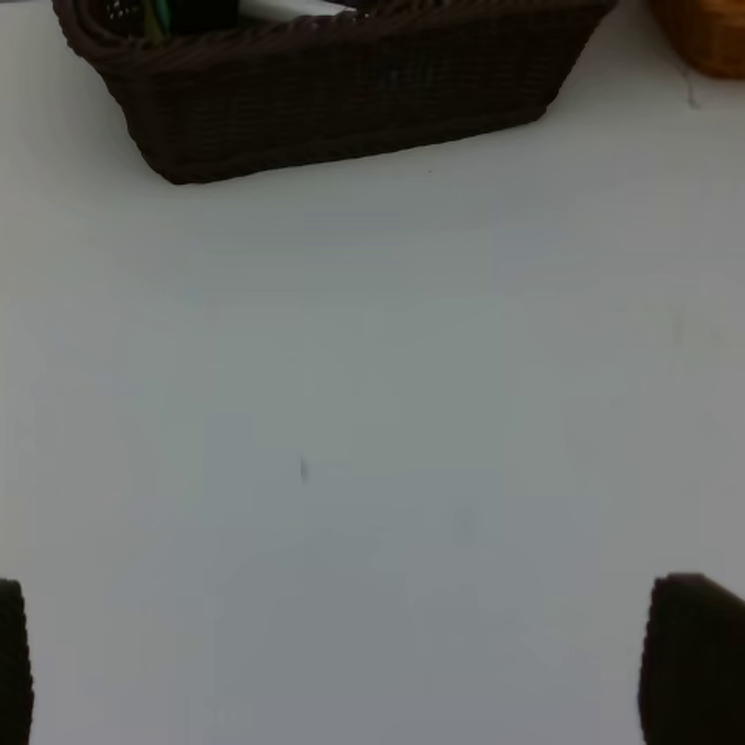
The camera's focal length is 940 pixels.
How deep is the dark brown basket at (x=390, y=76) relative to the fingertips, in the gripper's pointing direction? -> Approximately 409 millimeters.
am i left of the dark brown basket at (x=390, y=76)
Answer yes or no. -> Yes.
